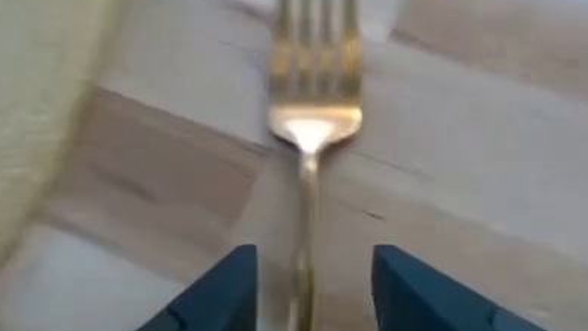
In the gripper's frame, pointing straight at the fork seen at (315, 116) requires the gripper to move up.
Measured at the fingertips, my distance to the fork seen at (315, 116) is 1.7 in.
